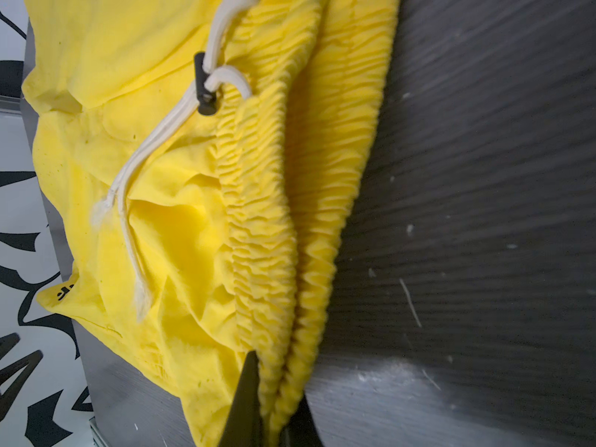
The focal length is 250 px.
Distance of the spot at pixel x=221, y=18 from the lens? About 9.8 cm
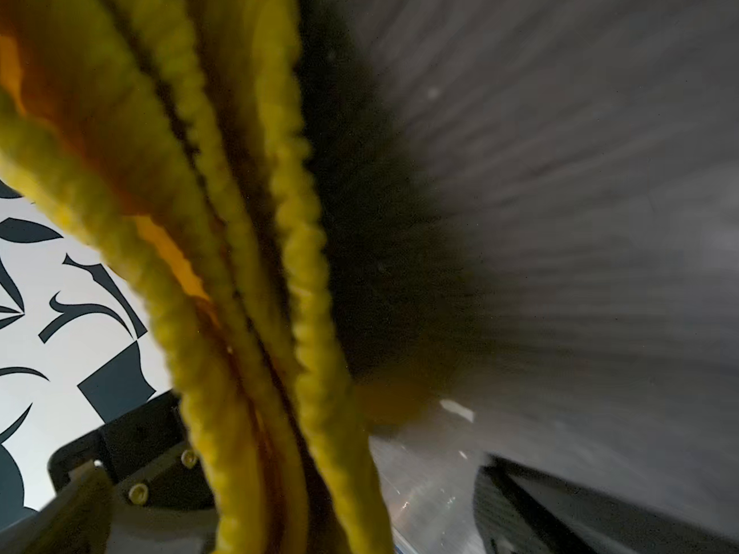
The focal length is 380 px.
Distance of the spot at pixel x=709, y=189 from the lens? About 3.5 cm
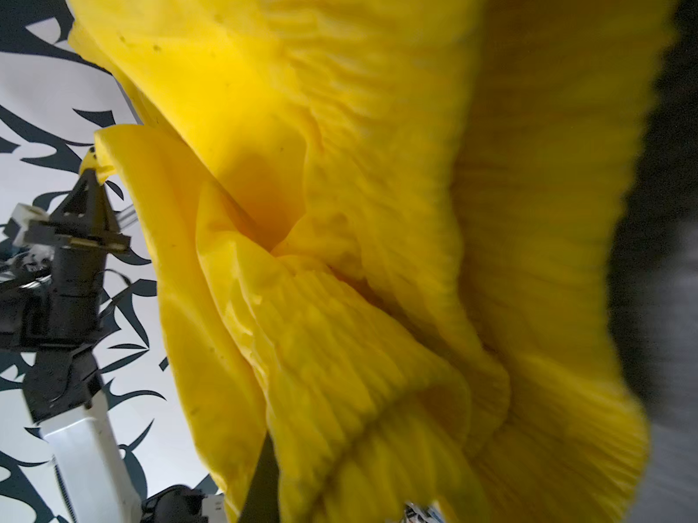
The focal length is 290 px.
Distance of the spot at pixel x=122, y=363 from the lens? About 68.0 cm
